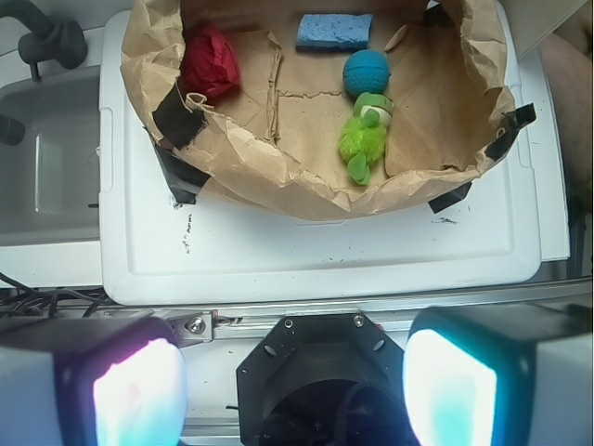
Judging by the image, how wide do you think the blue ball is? The span of the blue ball from edge to edge is 4.0 cm.
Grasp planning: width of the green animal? The estimated width of the green animal is 3.6 cm.
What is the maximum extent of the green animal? At full length, the green animal measures close to 7.2 cm.
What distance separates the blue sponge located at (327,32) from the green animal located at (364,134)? The distance of the blue sponge located at (327,32) from the green animal located at (364,134) is about 10.4 cm.
